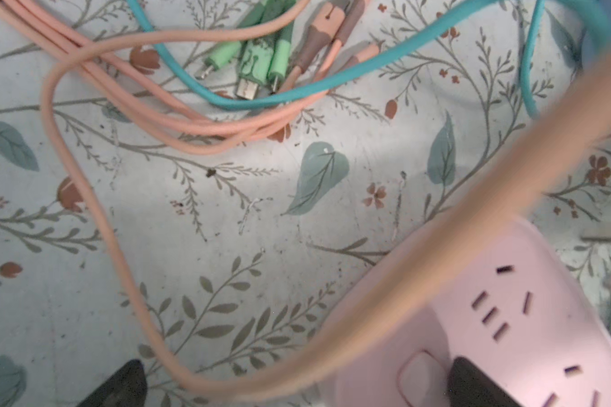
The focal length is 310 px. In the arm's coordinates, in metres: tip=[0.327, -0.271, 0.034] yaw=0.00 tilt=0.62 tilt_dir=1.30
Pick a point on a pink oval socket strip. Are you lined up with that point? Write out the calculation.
Pink oval socket strip: at (494, 330)
Spot straight below the gripper: (280, 351)
Offset right in the image: about 0.064 m
Offset up in the image: about 0.012 m
Image right, in the arm's axes = (cos(yaw), sin(yaw)) = (cos(0.00), sin(0.00)) = (1.000, 0.000)
Image up, in the arm's axes = (-sin(yaw), cos(yaw)) = (0.000, 1.000)
Move = offset right * image right + offset up * image up = 0.064 * (1.000, 0.000) + 0.012 * (0.000, 1.000) = (0.064, 0.012) m
New position = tip + move = (0.327, -0.271) + (0.064, 0.012) = (0.391, -0.259) m
Distance to move = sqrt(0.064^2 + 0.012^2) = 0.065 m
Lined up (within 0.02 m)? 0.065 >= 0.02, so no
